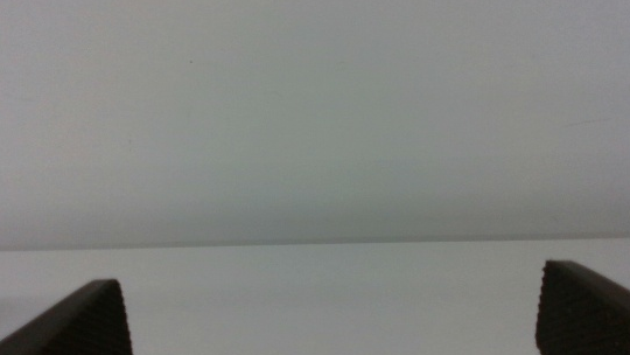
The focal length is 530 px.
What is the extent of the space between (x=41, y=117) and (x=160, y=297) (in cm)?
27.7

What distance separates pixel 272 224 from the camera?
657 millimetres

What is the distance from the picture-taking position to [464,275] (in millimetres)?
546

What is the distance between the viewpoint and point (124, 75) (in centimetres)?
59.7

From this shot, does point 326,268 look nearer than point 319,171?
Yes

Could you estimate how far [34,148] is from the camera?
24.85 inches

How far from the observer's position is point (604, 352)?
9.5 cm

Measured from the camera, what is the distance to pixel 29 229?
2.188ft

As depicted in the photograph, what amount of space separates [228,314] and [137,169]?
24.8cm

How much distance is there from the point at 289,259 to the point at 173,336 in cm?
16.9

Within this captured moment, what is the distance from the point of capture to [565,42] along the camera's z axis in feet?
1.902

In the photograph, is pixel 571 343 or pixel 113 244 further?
pixel 113 244

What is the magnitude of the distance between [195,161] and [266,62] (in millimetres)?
147

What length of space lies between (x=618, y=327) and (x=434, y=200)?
0.560 m

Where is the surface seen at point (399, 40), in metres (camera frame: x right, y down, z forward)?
(0.093, -0.150, 0.581)

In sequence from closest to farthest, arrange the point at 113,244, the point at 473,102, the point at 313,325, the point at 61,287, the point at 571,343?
the point at 571,343 → the point at 313,325 → the point at 61,287 → the point at 473,102 → the point at 113,244

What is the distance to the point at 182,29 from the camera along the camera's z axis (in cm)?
57.9

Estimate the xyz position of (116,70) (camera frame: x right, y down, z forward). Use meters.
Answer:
(-0.224, -0.120, 0.595)

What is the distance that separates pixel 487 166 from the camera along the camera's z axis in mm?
629

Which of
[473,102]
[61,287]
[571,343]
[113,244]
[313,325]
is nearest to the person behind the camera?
[571,343]

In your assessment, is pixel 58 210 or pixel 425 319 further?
pixel 58 210

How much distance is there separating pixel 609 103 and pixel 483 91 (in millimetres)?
142

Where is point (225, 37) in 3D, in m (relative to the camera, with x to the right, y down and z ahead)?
(-0.098, -0.153, 0.582)
